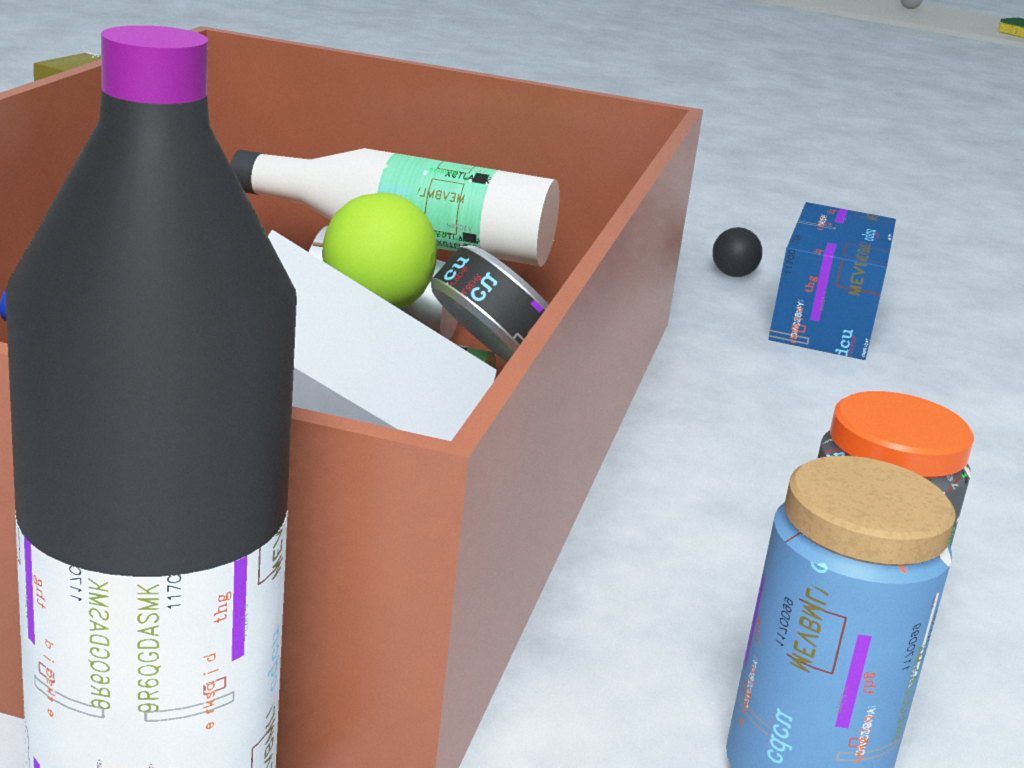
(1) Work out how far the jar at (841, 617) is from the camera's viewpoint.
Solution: 21.6 in
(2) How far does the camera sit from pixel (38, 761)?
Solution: 18.8 in
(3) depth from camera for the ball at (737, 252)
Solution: 46.8 in
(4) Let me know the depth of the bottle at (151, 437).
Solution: 16.2 in
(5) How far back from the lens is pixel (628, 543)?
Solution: 31.0 in
